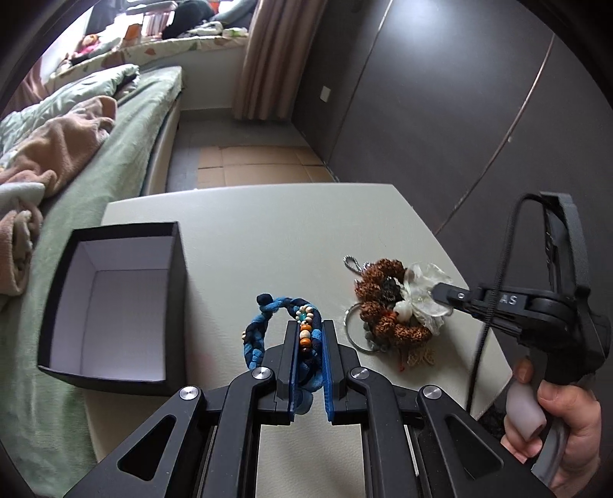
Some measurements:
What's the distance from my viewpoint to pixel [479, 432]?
I'd estimate 42 millimeters.
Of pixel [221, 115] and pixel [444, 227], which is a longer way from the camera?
Probably pixel [221, 115].
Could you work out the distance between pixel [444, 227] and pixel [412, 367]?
They're about 597 millimeters apart.
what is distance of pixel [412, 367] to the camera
Somewhere near 192 millimeters.
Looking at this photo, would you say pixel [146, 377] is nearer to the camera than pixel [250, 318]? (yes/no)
yes
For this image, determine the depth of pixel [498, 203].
Roughly 457 millimeters from the viewpoint.
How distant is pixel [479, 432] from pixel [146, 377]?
Straight line: 194 millimeters.
